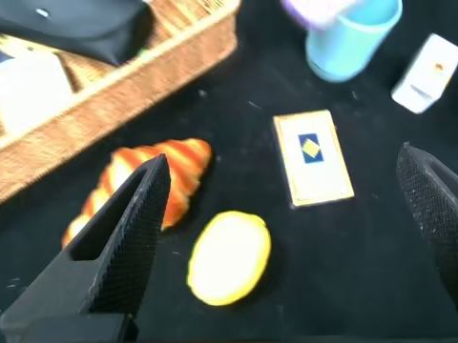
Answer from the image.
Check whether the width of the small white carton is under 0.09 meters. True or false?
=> true
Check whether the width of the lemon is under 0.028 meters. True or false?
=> false
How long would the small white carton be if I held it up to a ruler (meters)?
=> It comes to about 0.088 meters.
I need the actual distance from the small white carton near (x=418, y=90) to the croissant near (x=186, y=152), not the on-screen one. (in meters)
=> Estimated: 0.258 meters.
